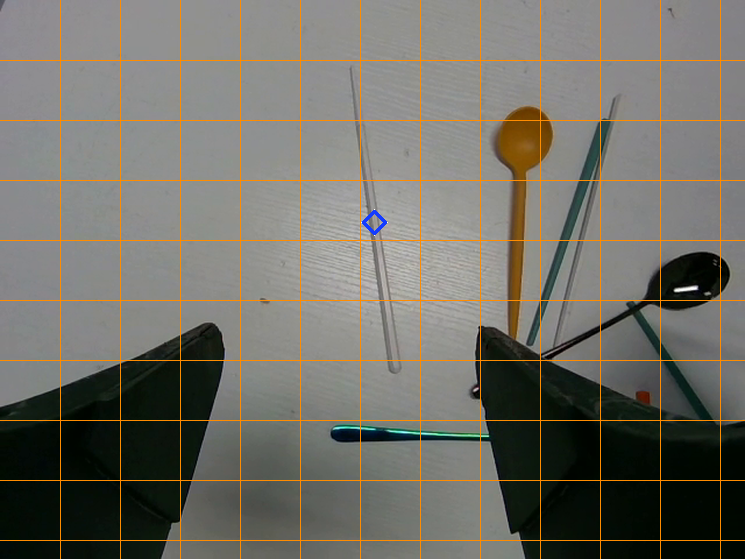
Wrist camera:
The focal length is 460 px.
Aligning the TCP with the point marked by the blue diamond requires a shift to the right.
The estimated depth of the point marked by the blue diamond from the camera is 13.1 inches.
